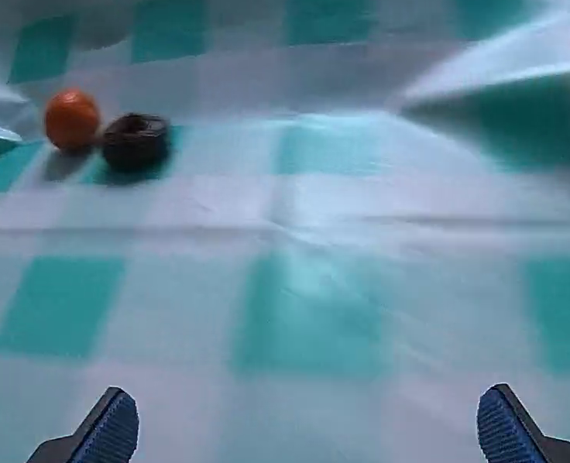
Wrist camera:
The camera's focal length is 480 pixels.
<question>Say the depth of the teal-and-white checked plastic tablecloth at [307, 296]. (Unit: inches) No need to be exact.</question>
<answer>Maybe 7in.</answer>
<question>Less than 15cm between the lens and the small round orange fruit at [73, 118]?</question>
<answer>no</answer>
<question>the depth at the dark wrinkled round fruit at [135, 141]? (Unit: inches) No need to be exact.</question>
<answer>That's 10in.</answer>
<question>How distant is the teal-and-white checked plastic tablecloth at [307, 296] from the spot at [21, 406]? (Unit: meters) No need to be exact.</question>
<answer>~0.12m</answer>
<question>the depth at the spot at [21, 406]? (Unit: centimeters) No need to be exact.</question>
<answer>Depth: 16cm.</answer>
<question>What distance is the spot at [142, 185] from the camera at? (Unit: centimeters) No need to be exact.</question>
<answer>Its depth is about 25cm.</answer>
